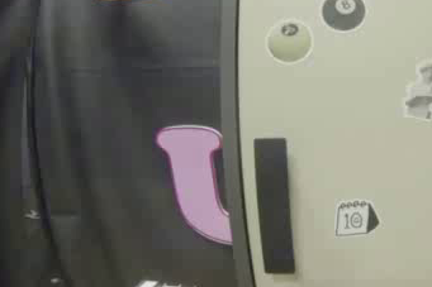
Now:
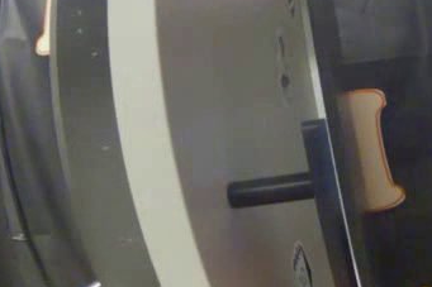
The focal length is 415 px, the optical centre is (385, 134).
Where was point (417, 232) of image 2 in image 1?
out of view
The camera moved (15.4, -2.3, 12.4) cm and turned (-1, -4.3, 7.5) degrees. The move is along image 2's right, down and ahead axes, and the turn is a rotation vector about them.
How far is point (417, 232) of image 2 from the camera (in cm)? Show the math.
Match in image 1: out of view, so can't triangulate
Estimated depth ≈ 85.5 cm
